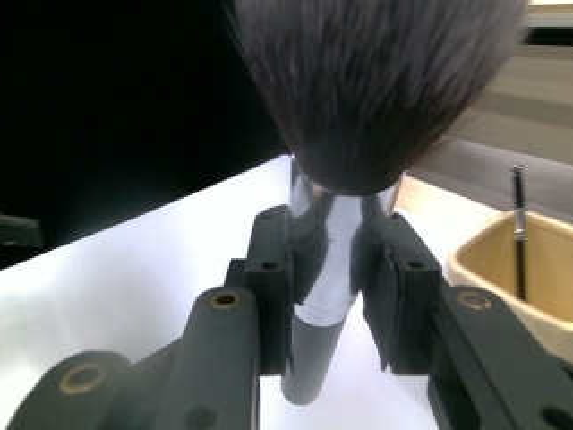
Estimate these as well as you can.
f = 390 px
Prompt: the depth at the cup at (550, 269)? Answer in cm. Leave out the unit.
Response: 24.7

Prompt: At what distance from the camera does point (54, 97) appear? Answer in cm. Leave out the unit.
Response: 84.5

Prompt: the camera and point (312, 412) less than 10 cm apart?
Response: No.

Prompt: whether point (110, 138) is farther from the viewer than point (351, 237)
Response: Yes.

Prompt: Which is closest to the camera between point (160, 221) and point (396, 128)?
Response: point (396, 128)

